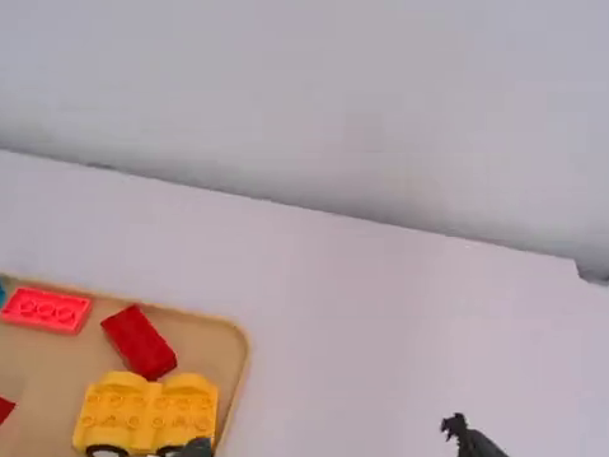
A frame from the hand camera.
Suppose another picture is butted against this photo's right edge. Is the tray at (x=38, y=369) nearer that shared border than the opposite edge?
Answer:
no
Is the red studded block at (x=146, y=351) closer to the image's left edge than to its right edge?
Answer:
yes
